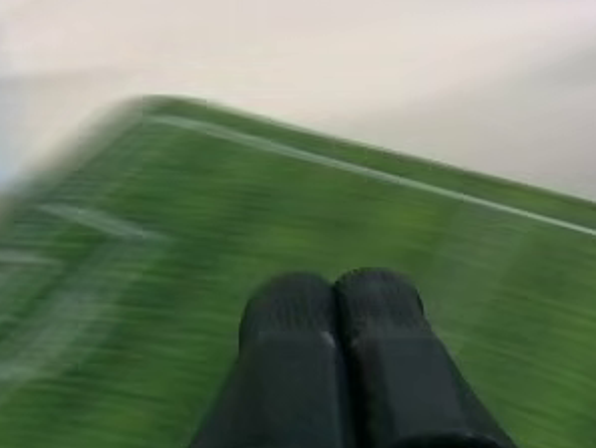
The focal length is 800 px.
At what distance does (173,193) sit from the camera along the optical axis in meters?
0.21

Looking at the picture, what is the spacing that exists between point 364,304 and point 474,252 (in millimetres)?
97

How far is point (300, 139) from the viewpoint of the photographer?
0.23 m

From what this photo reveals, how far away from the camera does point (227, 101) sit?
0.831ft

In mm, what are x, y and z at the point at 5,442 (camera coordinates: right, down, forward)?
(-54, 41, 142)

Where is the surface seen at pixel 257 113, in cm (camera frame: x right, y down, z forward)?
(-1.2, -3.4, 24.5)

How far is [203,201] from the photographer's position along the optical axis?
0.20 m

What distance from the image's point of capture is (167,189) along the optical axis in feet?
0.69

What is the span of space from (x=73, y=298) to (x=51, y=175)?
0.06 m

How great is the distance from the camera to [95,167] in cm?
22.2

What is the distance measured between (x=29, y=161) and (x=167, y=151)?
41 millimetres

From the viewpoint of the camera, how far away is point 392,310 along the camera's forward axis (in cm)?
8.6

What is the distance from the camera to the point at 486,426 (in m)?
0.07

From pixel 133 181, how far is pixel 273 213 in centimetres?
4.3

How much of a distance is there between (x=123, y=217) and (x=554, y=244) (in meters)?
0.10

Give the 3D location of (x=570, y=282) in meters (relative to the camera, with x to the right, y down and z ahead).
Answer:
(0.057, 0.012, 0.168)

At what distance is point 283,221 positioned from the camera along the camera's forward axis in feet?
0.64
